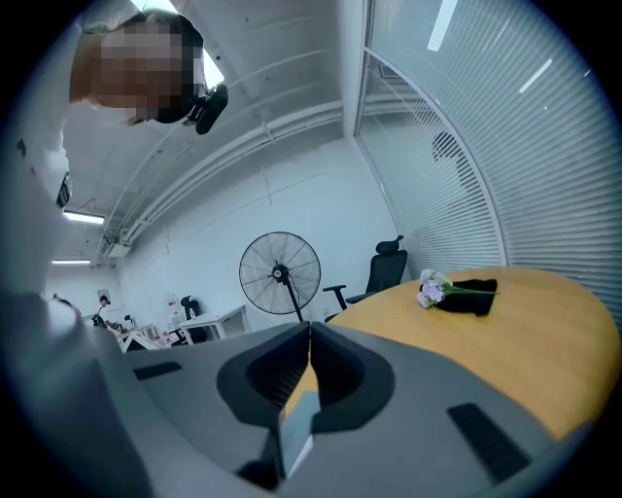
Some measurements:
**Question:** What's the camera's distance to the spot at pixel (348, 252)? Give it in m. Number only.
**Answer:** 1.799

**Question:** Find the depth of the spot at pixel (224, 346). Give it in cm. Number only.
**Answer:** 6.8

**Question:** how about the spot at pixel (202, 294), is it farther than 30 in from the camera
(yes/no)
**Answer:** Yes

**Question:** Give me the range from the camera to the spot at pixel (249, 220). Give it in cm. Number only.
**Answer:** 202.1

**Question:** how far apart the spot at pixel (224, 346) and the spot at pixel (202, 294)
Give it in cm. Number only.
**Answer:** 279.8

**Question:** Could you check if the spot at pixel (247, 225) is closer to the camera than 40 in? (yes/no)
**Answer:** No

